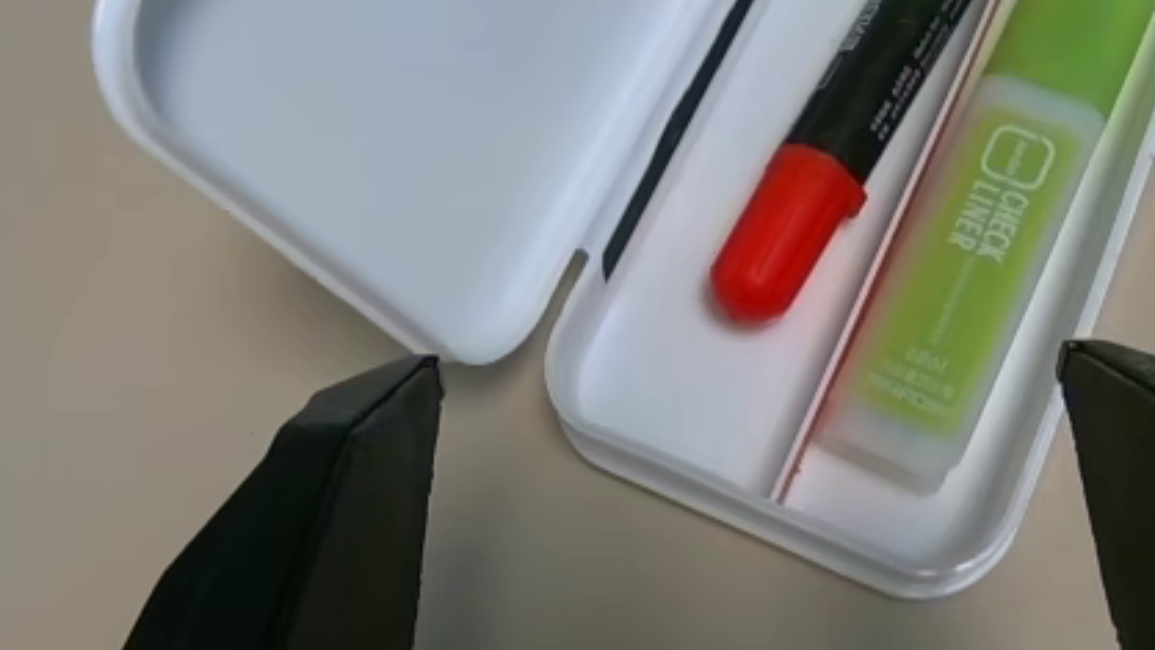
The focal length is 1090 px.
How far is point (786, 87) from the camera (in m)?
0.22
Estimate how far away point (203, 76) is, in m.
0.14
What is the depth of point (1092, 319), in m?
0.20
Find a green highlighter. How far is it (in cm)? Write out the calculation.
Position in the image: (993, 203)
Edge pixels: (926, 185), (1055, 242)
Apparent size = √((1055 - 926)² + (242 - 185)²) = 141 px
Real size ≈ 2.5 cm
Distance = focal length × real size / apparent size = 1090 × 2.5 / 141 = 19.3 cm
